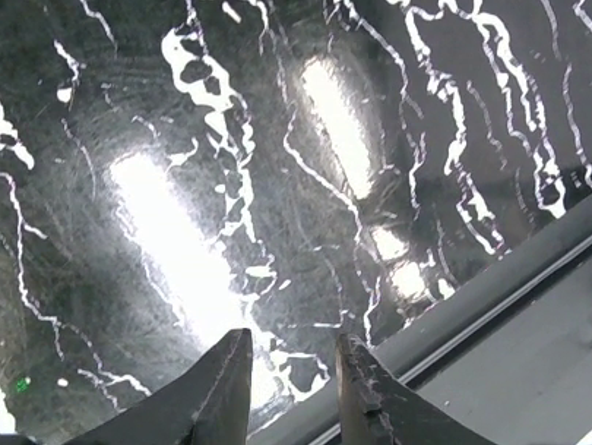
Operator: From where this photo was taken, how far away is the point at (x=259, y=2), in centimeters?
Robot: 30 cm
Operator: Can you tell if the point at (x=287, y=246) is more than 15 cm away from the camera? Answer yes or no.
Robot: yes
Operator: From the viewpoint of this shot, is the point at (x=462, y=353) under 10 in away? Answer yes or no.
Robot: no
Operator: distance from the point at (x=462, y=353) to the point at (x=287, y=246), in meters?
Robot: 0.14 m
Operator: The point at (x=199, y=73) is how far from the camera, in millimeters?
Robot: 287 mm
